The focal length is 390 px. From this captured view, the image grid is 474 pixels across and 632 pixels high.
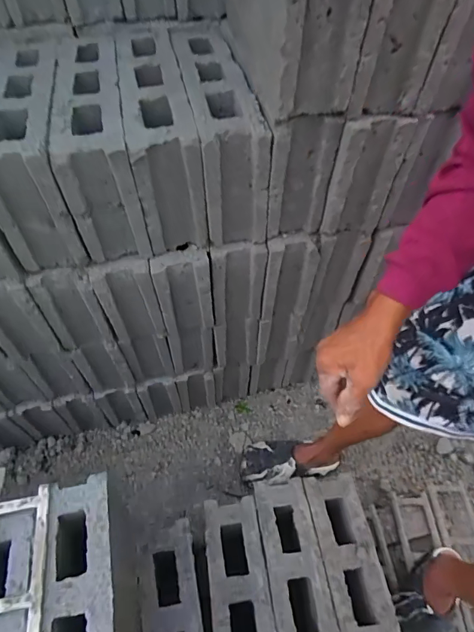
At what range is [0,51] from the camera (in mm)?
673

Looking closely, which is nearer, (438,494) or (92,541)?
(92,541)

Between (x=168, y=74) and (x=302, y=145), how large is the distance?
0.804 ft

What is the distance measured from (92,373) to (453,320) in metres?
0.707

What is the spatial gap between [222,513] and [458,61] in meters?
0.790

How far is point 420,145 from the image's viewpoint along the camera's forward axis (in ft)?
1.870

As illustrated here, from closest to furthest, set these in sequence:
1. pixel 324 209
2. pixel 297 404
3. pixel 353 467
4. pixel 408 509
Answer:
pixel 324 209 → pixel 408 509 → pixel 353 467 → pixel 297 404

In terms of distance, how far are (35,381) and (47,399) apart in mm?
86

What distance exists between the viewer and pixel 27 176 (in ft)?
1.603

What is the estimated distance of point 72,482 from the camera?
100.0 centimetres

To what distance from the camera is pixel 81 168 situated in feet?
1.638

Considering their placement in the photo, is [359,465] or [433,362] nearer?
[433,362]

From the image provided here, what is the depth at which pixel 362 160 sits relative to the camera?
1.847 ft

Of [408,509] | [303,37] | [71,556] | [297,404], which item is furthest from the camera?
[297,404]

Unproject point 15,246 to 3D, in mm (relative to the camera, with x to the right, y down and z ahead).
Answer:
(-321, -100, 568)

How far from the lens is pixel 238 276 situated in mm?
710

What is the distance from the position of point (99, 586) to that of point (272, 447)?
0.577 meters

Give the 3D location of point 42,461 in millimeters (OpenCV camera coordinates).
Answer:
(-514, 385, 1032)

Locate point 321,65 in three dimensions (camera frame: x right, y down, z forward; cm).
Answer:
(9.9, -29.6, 46.1)

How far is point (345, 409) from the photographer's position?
1.441 feet

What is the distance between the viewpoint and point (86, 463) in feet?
3.394

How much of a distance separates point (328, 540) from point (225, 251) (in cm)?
55.4

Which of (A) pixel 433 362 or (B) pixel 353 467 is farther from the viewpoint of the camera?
(B) pixel 353 467
